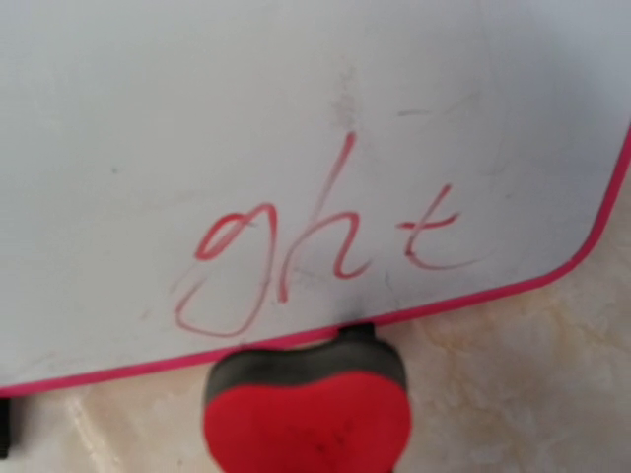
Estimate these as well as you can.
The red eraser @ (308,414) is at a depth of 8 cm.
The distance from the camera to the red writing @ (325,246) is 16 cm.
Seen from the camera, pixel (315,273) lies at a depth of 16 cm.
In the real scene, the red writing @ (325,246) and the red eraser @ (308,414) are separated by 8 cm, point to point.
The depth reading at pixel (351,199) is 15 cm.
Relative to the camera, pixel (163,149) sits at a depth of 12 cm.
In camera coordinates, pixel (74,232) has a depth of 13 cm.
